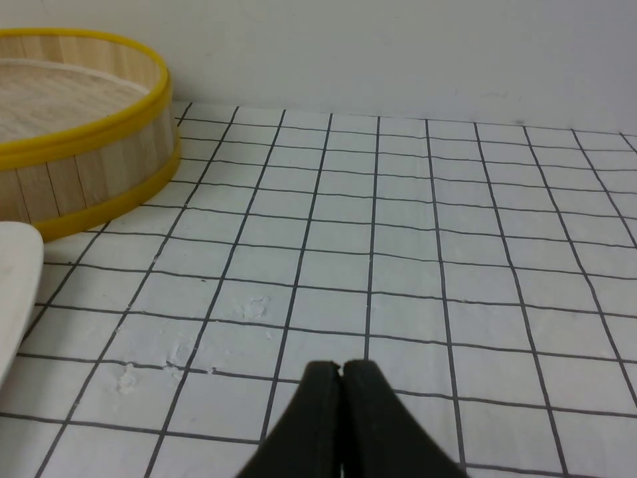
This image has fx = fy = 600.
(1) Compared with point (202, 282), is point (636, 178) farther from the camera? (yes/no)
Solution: Yes.
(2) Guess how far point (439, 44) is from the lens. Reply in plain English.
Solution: The camera is 55.6 centimeters from point (439, 44).
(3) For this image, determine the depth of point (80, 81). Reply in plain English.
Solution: About 56.4 centimeters from the camera.
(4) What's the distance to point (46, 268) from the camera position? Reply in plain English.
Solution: Depth: 38.5 centimeters.
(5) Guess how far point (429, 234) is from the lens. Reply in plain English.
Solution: Close to 42.4 centimeters.
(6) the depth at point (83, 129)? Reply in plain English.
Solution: Depth: 38.9 centimeters.
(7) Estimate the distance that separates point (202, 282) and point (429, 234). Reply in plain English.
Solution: I get 16.1 centimeters.
